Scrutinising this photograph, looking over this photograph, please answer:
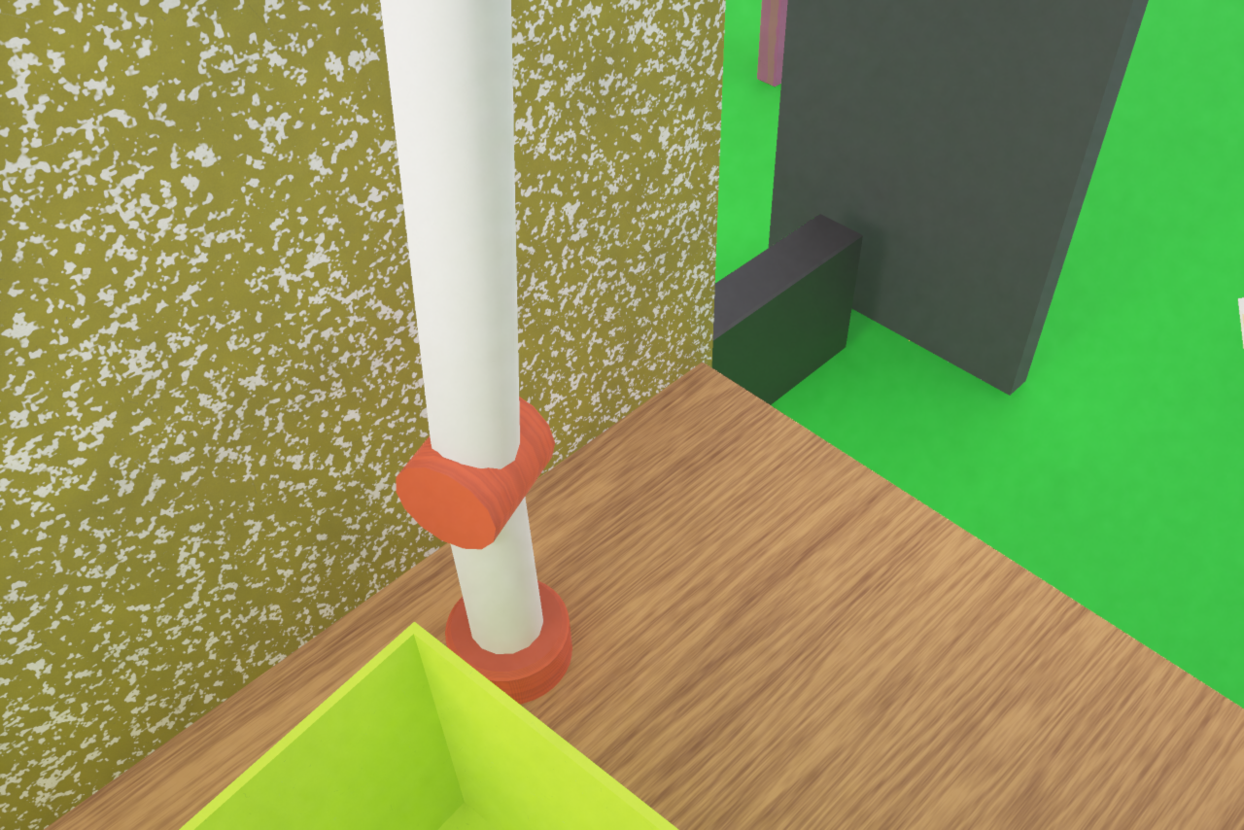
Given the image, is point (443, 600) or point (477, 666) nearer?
point (477, 666)

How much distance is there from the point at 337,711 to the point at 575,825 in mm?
118

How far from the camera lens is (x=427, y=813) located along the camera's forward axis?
0.569 m

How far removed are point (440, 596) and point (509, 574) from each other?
13.9 cm

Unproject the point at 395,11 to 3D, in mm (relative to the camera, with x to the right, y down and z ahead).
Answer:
(-73, -131, 348)

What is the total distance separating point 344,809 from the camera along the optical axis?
0.501 m

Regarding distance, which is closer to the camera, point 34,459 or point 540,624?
point 34,459

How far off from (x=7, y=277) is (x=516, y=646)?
0.328 meters

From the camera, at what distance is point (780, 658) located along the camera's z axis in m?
0.660

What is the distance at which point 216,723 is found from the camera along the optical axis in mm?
641

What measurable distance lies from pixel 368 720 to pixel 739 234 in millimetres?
1867

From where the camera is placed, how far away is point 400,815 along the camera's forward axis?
547 millimetres

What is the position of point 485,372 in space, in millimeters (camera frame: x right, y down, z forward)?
(-59, -18, 467)

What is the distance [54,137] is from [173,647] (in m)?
0.300

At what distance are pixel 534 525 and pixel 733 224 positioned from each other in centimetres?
162.7

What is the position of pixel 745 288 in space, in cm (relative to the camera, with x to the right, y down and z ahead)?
(19.7, -20.1, 170.9)

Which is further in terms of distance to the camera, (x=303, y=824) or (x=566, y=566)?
(x=566, y=566)

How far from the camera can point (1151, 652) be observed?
65.4 centimetres

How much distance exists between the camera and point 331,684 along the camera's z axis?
65.7 centimetres

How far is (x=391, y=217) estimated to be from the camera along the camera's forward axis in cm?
55.3

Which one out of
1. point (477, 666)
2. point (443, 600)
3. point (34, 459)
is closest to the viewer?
point (34, 459)

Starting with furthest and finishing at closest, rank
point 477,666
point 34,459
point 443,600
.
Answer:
1. point 443,600
2. point 477,666
3. point 34,459

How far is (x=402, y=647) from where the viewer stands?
0.478m
